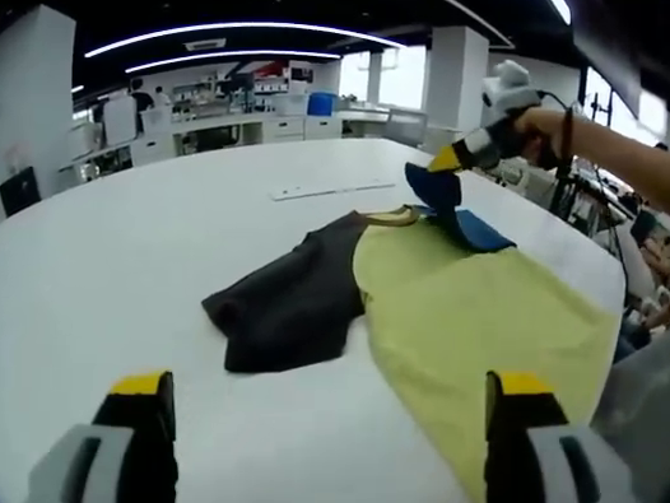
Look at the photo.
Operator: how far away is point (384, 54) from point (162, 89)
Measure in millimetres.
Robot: ~4926 millimetres
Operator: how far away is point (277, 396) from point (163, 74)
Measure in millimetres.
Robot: ~6545 millimetres
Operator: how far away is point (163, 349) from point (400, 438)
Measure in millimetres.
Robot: ~218 millimetres
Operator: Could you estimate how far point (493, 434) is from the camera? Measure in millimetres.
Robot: ~64 millimetres
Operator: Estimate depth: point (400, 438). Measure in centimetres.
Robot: ~15.7 centimetres
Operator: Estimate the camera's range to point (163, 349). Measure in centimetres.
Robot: ~20.1 centimetres
